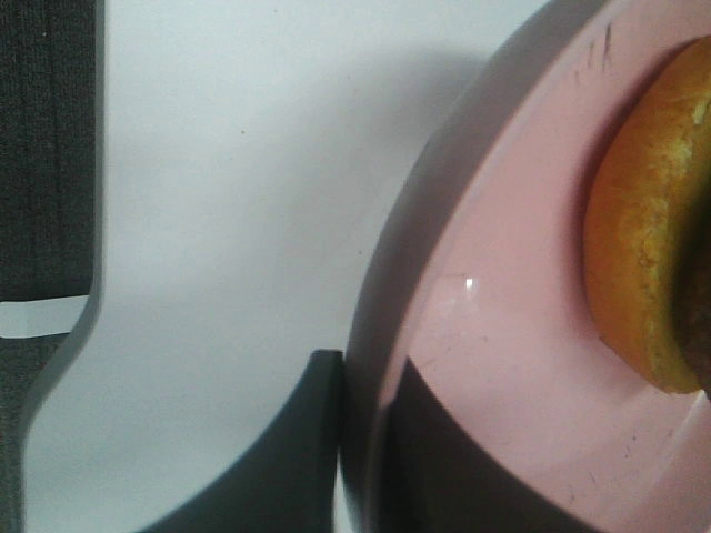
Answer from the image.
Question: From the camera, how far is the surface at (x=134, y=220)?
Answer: It's roughly 19.2 cm from the lens.

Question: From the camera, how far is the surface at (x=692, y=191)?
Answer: It's roughly 11.9 cm from the lens.

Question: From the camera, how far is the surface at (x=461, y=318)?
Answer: It's roughly 11.6 cm from the lens.

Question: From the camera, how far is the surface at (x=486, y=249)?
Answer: It's roughly 11.4 cm from the lens.

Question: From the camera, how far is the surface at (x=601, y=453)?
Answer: It's roughly 14.9 cm from the lens.

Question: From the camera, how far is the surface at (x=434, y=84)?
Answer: It's roughly 24.5 cm from the lens.

